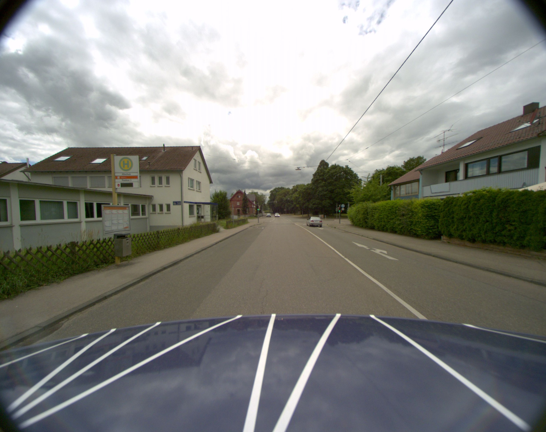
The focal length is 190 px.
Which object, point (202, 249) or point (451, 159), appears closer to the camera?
point (202, 249)

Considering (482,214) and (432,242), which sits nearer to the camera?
(482,214)

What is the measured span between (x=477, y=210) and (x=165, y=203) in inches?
990

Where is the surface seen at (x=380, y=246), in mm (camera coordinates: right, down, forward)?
(6215, 1623, 11181)

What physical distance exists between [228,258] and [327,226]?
23.3 meters

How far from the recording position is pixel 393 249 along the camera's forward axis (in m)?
9.97

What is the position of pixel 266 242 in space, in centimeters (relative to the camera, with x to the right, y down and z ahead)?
(-44, 147, 1167)

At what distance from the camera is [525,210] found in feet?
22.9

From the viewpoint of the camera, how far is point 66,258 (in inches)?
204

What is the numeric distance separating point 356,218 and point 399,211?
933 centimetres

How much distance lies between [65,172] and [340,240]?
29790mm

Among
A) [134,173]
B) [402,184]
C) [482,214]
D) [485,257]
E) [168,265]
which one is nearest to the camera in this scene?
[134,173]

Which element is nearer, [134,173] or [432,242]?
[134,173]

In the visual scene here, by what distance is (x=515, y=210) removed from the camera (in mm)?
7250

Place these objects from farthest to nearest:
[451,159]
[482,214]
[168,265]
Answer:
1. [451,159]
2. [482,214]
3. [168,265]

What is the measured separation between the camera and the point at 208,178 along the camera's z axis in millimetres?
29451

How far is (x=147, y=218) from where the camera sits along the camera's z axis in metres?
21.4

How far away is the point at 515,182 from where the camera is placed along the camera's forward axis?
1258 cm

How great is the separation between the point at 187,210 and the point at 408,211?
70.7 ft

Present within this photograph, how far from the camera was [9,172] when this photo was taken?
2600 centimetres

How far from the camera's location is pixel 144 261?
23.5 ft

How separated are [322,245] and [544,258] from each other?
25.5 feet

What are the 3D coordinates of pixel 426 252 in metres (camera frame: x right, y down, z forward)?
(7.05, 1.58, 8.85)
